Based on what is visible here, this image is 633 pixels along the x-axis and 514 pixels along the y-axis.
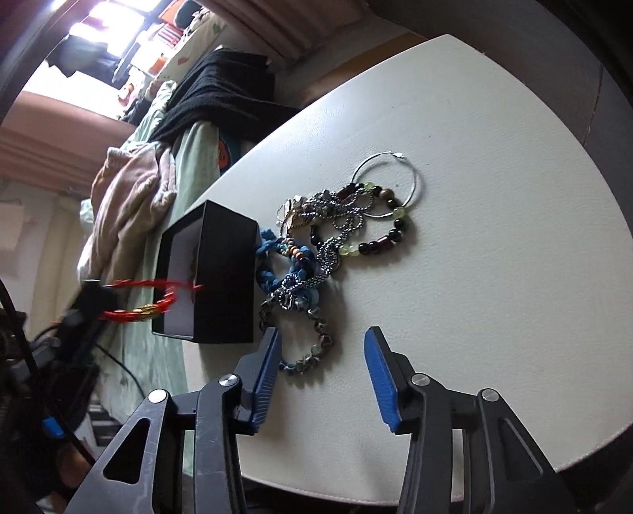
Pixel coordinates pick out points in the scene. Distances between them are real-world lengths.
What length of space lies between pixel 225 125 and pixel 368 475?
733mm

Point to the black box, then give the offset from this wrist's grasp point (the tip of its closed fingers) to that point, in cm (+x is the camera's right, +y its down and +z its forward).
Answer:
(222, 277), offset (-7.6, -3.2, 4.8)

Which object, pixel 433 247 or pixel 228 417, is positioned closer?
pixel 228 417

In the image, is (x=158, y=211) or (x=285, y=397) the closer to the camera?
(x=285, y=397)

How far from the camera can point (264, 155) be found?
9.32 inches

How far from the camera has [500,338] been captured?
0.096 m

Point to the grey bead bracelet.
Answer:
(313, 348)

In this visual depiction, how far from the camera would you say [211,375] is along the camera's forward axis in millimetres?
219

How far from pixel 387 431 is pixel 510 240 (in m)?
0.129

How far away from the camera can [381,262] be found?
5.69 inches

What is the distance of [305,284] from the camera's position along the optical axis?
0.509 ft

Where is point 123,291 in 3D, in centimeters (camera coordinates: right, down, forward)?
(-49.6, 5.2, 46.7)

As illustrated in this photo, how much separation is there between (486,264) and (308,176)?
0.150m

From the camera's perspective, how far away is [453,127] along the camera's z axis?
0.414ft

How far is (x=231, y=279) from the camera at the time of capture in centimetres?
18.6

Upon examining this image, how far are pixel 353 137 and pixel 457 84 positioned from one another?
0.333ft

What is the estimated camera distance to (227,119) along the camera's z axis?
53.0 centimetres

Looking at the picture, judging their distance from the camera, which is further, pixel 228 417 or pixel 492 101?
pixel 492 101

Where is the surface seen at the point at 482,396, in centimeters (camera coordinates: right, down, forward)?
(5.7, 4.4, 6.3)
